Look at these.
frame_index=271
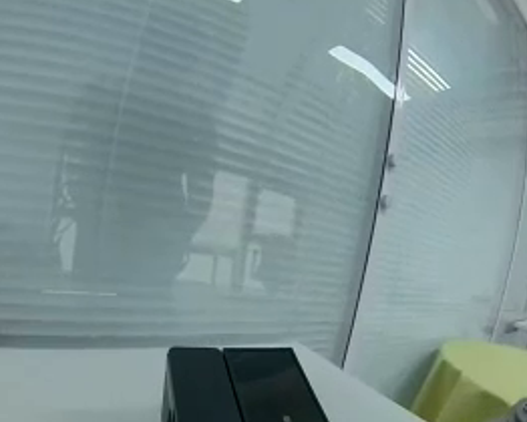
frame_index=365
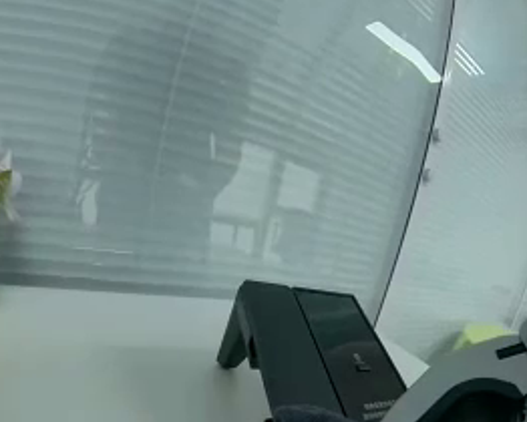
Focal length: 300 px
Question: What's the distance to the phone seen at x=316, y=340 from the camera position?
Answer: About 20.7 centimetres.

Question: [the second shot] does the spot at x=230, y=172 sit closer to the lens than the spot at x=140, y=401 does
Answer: No.

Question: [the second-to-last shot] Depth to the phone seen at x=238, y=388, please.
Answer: About 20.3 centimetres.

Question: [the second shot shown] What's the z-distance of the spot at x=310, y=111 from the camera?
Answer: About 52.6 centimetres.

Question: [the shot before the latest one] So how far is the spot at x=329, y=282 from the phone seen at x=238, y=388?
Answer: About 44.6 centimetres.

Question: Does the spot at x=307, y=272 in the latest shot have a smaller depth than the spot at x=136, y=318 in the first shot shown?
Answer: No.

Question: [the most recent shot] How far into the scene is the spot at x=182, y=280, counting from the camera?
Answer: About 46.5 centimetres.

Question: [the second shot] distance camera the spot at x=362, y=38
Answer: About 55.1 centimetres.

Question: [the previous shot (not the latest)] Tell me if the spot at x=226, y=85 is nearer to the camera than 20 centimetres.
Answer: No.

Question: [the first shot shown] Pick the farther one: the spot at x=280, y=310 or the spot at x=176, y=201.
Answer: The spot at x=280, y=310.

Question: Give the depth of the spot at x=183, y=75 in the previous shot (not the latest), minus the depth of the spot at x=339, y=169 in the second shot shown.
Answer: -10.2 centimetres.

